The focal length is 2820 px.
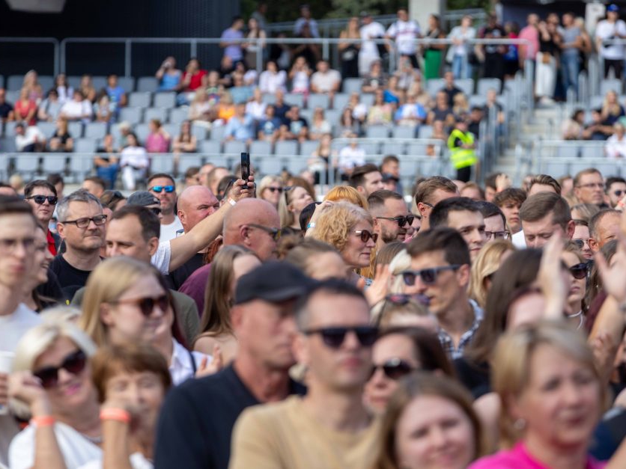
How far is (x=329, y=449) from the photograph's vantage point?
27.8 feet

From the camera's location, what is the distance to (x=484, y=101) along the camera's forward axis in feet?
155

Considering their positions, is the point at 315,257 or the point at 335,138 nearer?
the point at 315,257

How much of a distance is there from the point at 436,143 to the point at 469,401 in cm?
3464

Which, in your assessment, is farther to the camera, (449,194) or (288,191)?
(288,191)

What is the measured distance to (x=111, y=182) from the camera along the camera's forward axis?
44651 millimetres

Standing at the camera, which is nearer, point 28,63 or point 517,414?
point 517,414

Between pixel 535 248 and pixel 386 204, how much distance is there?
24.5 feet

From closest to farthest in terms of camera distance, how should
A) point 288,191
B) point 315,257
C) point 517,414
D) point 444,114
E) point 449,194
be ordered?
point 517,414
point 315,257
point 449,194
point 288,191
point 444,114

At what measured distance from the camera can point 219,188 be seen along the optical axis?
25092 mm

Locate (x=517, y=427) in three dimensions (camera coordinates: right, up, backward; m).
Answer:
(0.62, -0.58, -8.53)

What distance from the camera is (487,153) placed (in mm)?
44504

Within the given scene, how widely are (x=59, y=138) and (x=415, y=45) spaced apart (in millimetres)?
7270

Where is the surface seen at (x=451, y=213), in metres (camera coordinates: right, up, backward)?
(0.78, 0.12, -15.95)

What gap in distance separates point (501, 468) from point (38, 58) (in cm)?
4840

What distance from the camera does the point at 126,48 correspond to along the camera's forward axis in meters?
53.2

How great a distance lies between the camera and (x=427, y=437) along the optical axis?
8133mm

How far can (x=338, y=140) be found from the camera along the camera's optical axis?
143 feet

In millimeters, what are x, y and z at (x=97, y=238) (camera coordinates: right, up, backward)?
(-1330, -28, -17435)

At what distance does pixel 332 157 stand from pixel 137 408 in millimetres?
32499

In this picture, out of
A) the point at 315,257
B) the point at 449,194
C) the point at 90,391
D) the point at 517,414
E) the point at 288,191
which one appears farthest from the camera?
the point at 288,191

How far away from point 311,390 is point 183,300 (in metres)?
5.76

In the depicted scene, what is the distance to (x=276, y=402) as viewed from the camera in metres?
9.49
